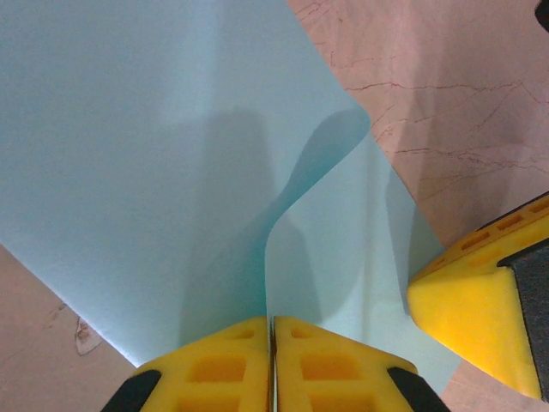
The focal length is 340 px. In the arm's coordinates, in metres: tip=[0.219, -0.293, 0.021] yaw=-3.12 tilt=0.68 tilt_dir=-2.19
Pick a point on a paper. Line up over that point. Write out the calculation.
Paper: pixel (159, 124)
Spot straight below the gripper: (265, 330)
Error right in the image ≈ -0.031 m
Error up in the image ≈ 0.057 m
Image right, in the arm's axes = (cos(yaw), sin(yaw)) = (cos(-3.12), sin(-3.12)) = (-1.000, -0.022)
Image up, in the arm's axes = (-sin(yaw), cos(yaw)) = (0.022, -1.000)
Move = error right * image right + error up * image up = -0.031 * (-1.000, -0.022) + 0.057 * (0.022, -1.000) = (0.032, -0.056) m
Target = tip + move = (0.219, -0.293) + (0.032, -0.056) = (0.251, -0.349) m
Distance to move = sqrt(0.032^2 + (-0.056)^2) = 0.064 m
Lined up to begin with (within 0.02 m)? 0.064 >= 0.02, so no
